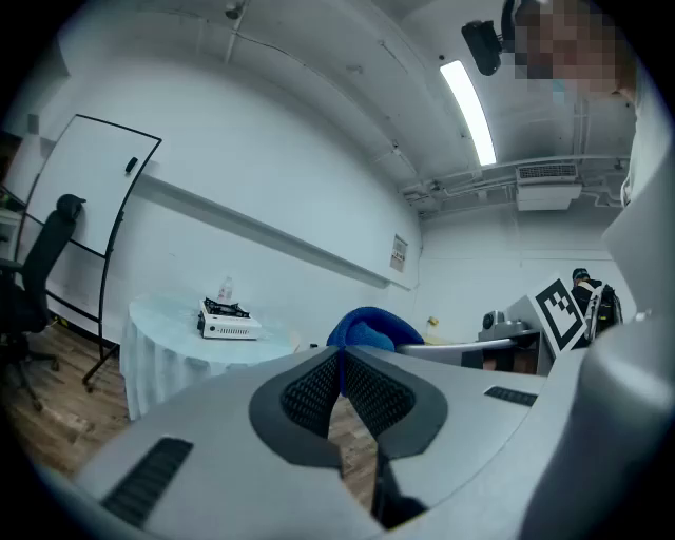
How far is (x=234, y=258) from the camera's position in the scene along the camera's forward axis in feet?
4.093

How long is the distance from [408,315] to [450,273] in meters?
1.053

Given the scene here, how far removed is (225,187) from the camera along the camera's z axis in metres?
1.031

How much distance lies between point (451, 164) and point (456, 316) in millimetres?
2323

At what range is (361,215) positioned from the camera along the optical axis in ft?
6.475

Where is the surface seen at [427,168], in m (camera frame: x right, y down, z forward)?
(1.366, -1.547, 2.026)

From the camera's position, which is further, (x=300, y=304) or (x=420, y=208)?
(x=420, y=208)

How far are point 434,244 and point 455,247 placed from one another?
1.395 feet

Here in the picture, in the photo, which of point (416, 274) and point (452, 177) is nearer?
point (452, 177)

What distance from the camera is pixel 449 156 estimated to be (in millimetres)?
1690

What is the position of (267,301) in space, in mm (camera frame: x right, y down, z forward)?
(-682, 312, 1429)

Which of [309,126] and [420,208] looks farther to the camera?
[420,208]

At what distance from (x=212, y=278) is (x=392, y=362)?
1517 millimetres

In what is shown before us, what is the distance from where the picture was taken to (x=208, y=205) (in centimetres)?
107.3

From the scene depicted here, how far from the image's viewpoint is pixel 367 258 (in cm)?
204.8

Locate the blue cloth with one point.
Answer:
(368, 327)

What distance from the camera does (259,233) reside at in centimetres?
137.4

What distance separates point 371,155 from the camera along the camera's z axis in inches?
80.58
